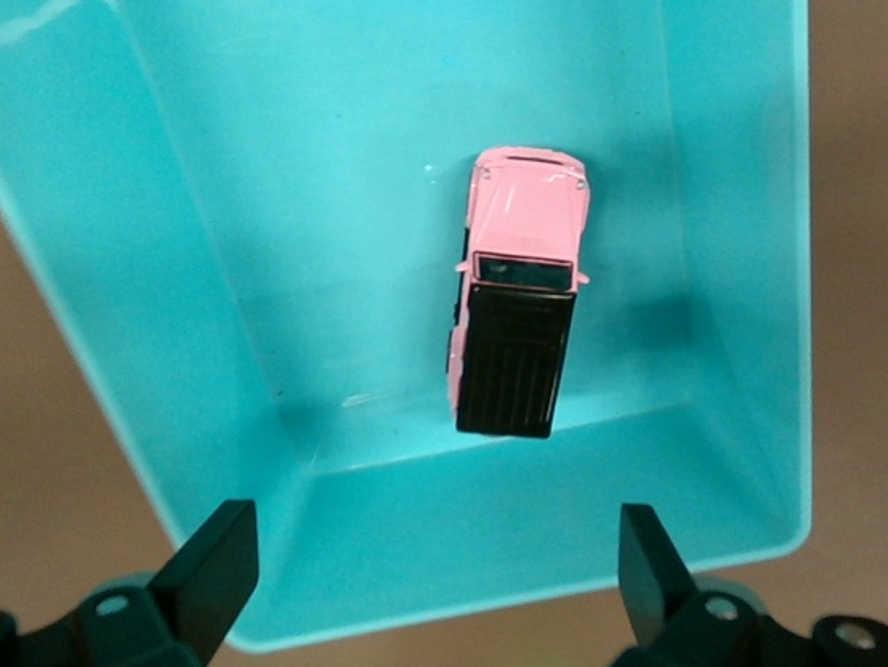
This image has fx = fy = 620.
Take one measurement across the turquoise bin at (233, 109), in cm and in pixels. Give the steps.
True span ~ 24.3 cm
Opposite edges: (36, 278), (808, 278)
Span in pixels = 808 - 36 = 772 px
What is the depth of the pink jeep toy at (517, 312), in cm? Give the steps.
True span ~ 12.5 cm
Opposite edges: (505, 434), (535, 150)
Span in pixels = sqrt((535 - 505)**2 + (434 - 150)**2) = 286 px
Distance from the camera = focal length * true span / span in pixels = 620 * 12.5 / 286 = 27.1 cm
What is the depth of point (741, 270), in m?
0.239
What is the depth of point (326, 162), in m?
0.280
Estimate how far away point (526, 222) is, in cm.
25.8
